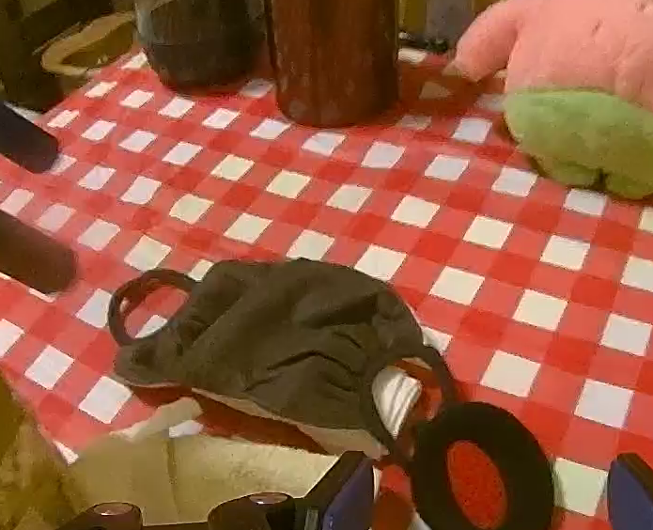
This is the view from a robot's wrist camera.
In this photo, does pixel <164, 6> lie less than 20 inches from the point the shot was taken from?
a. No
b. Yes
a
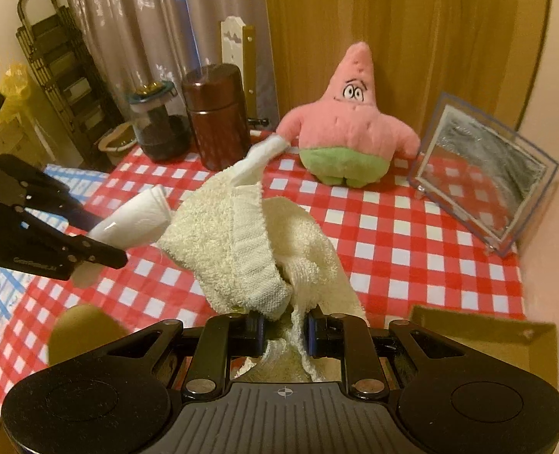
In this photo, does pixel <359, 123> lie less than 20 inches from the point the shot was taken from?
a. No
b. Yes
b
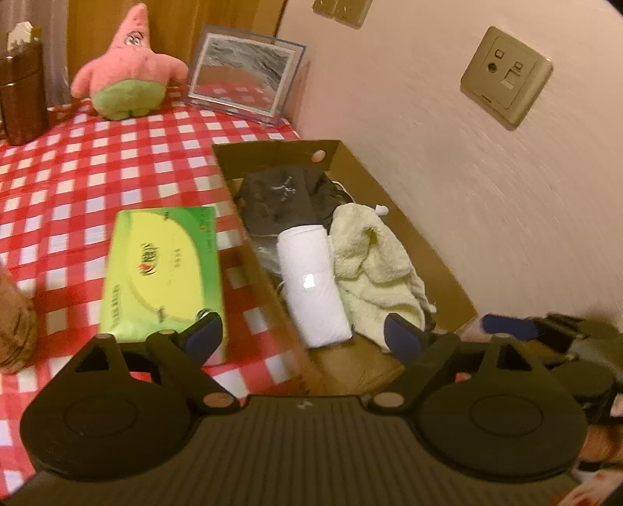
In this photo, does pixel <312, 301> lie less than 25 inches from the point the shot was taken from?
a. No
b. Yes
b
